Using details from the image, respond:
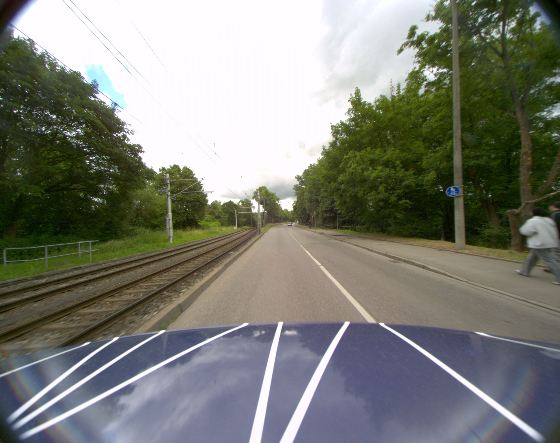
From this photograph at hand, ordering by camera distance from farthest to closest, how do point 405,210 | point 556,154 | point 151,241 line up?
point 151,241
point 405,210
point 556,154

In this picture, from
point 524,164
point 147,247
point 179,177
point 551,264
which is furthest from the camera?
point 179,177

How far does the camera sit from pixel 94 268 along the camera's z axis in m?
9.58

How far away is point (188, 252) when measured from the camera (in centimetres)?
1446

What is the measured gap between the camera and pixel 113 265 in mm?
10560

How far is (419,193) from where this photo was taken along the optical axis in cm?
1267

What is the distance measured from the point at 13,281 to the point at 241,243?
47.9ft

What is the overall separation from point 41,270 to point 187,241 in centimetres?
1432

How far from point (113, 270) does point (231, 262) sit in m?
6.43

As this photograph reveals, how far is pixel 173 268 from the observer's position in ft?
28.8

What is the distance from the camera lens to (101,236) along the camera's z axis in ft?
57.3

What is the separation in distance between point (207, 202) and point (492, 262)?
3773 centimetres

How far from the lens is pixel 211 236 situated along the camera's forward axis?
32.4 m

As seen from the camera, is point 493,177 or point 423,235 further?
point 423,235

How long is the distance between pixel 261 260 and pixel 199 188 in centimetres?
3269

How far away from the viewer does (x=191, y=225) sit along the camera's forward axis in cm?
4104

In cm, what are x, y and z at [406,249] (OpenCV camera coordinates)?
(679, 136, 1062)

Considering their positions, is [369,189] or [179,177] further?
[179,177]

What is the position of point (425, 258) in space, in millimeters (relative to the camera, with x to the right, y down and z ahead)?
(5902, 1439, 8059)

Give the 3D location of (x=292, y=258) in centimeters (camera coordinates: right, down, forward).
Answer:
(54, 170, 961)

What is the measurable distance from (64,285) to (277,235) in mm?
18913

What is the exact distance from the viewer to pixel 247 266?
25.1ft

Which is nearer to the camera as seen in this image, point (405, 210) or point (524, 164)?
point (524, 164)
